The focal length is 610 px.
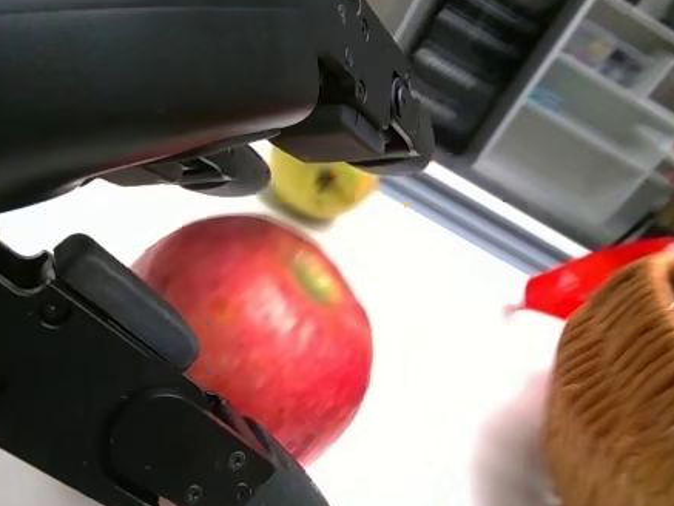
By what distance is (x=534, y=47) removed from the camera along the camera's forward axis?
2.662 m

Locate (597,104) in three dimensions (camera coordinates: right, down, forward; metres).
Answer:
(1.160, -0.663, 2.788)

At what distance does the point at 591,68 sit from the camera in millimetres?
2723

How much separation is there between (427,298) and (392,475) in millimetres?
133

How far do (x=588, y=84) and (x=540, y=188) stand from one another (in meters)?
0.514

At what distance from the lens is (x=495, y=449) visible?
0.254 meters

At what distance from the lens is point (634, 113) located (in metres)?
2.776

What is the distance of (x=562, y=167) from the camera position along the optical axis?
9.627ft

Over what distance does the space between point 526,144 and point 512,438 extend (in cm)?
283.6

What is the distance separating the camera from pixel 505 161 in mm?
2971

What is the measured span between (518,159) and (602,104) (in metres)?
0.423

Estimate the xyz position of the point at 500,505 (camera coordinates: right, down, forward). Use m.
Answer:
(0.062, 0.095, 0.229)

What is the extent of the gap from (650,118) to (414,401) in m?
2.925

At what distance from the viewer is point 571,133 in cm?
286.2

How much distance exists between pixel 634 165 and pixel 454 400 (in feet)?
9.580

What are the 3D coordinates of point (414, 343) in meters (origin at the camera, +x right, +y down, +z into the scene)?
(0.036, 0.043, 0.292)

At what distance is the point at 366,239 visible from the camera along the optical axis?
1.162ft

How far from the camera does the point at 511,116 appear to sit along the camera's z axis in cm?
275.6
